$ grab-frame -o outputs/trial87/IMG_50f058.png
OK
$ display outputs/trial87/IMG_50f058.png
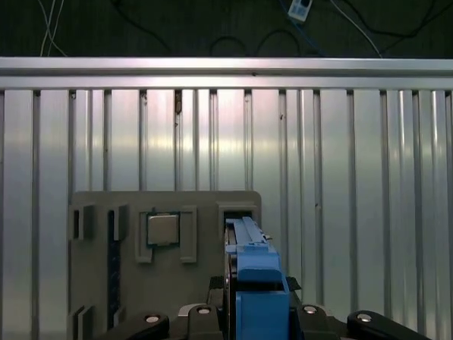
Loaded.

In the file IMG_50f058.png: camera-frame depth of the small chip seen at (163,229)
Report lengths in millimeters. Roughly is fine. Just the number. 321
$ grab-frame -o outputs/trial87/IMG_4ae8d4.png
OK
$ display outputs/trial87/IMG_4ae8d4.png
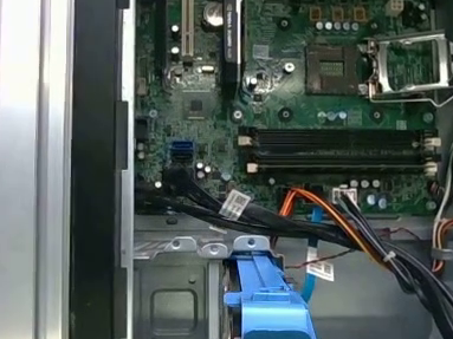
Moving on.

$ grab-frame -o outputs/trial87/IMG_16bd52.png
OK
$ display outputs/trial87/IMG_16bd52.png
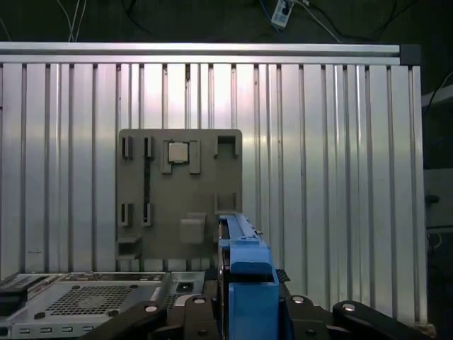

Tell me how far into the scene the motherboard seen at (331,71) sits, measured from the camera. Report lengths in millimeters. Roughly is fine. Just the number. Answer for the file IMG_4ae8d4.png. 383
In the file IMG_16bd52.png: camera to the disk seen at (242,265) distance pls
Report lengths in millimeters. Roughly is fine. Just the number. 118
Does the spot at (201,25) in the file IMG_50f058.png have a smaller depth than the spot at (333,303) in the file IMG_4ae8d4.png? no
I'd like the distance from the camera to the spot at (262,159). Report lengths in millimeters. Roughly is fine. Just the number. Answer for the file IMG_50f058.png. 343
